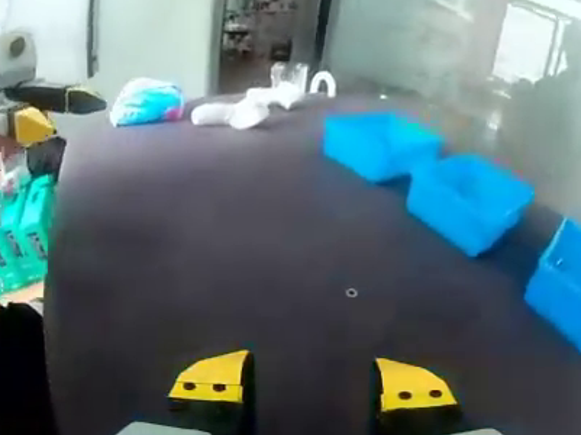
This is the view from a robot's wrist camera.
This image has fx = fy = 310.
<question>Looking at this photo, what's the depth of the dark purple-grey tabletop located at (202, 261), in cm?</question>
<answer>25.2</answer>
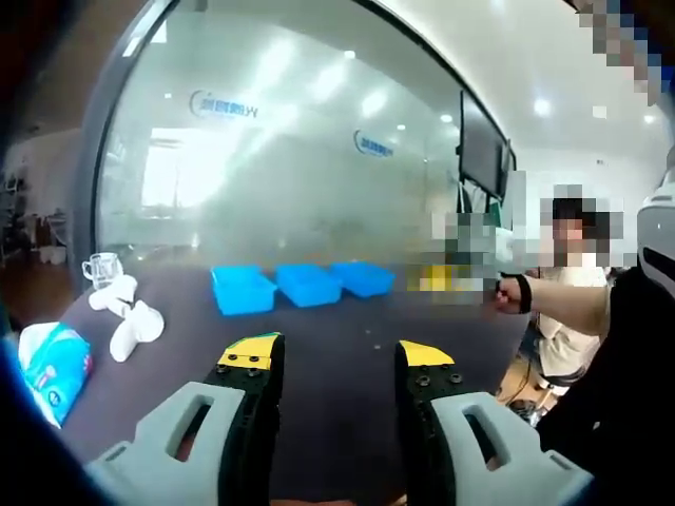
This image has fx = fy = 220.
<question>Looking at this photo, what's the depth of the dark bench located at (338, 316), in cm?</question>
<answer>45.1</answer>
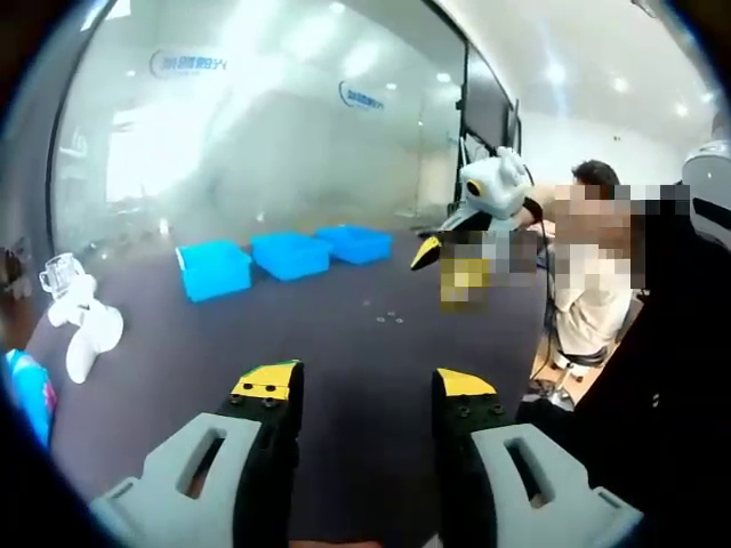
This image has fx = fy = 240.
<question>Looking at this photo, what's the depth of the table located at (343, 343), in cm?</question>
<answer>26.5</answer>
